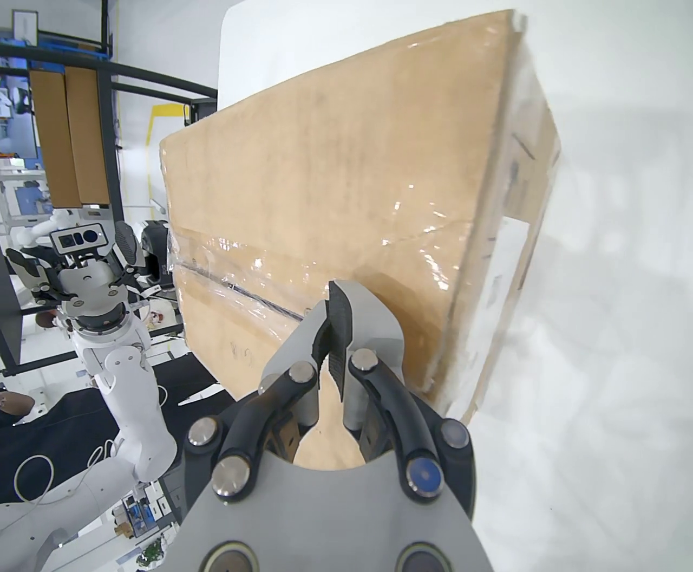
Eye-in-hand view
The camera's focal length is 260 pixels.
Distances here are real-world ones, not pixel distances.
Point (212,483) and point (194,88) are 92.7 cm apart.
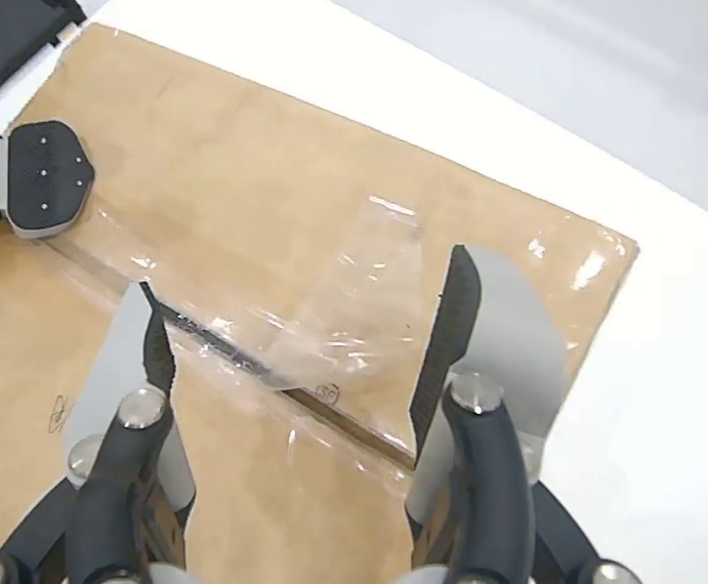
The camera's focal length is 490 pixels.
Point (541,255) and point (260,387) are 12.6 cm apart.
